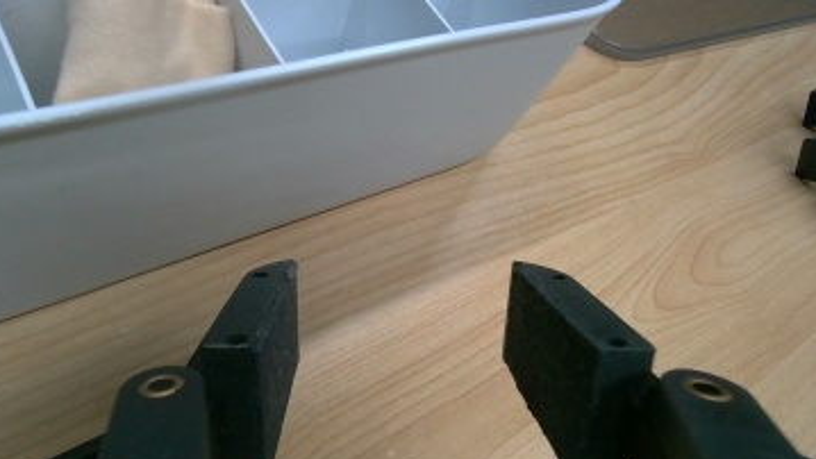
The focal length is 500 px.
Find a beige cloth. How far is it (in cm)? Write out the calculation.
Location: (144, 42)
Edges: (67, 52), (232, 52)
Size in the image = 232 − 67 = 165 px
Real size ≈ 4.5 cm
Depth = focal length × real size ÷ size in the image = 500 × 4.5 ÷ 165 = 13.6 cm
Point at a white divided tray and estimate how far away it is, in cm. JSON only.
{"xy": [44, 198], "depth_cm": 9.9}
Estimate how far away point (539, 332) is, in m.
0.087
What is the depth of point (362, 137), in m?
0.142
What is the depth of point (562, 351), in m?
0.079
